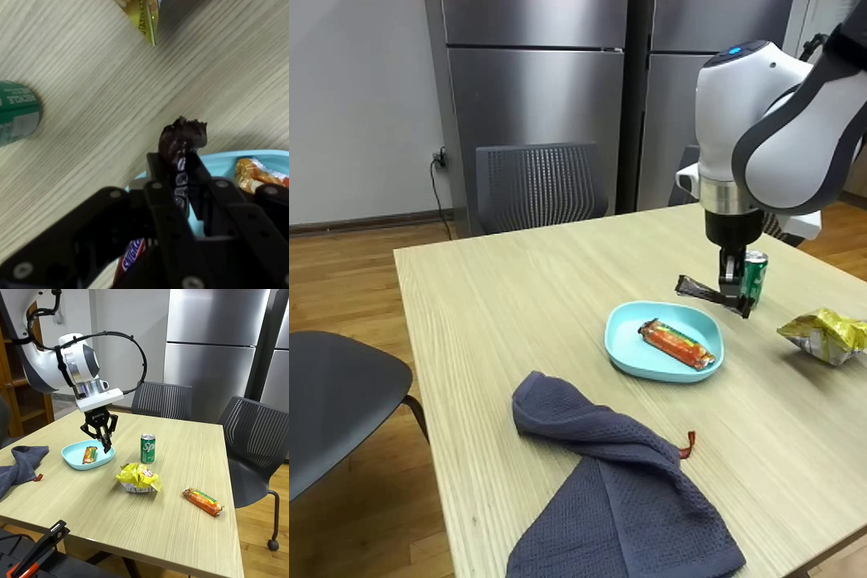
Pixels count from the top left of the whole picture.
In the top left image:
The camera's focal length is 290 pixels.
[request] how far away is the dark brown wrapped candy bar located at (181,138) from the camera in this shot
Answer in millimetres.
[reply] 151 mm
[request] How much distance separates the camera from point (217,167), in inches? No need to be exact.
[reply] 10 in
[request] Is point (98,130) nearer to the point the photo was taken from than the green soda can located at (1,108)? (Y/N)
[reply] N
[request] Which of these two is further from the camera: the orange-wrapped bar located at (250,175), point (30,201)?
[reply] point (30,201)
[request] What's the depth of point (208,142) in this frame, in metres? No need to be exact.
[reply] 0.26 m
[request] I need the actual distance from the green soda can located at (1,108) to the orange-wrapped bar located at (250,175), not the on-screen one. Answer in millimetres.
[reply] 195 mm
